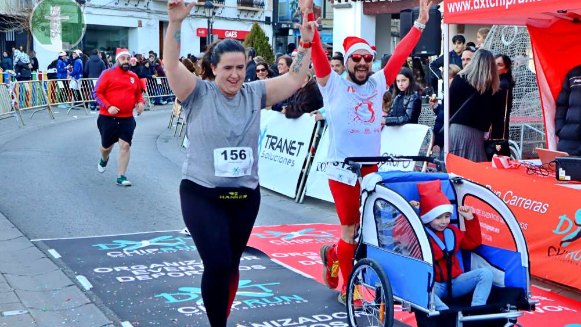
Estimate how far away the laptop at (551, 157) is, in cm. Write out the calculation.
Edges: (535, 149), (568, 155)
Real size: about 30.9 cm
Size in the image = sqrt((568 - 535)^2 + (155 - 149)^2) = 34 px
Focal length: about 790 px
Distance from the camera = focal length * real size / size in the image = 790 * 30.9 / 34 = 718.0 cm
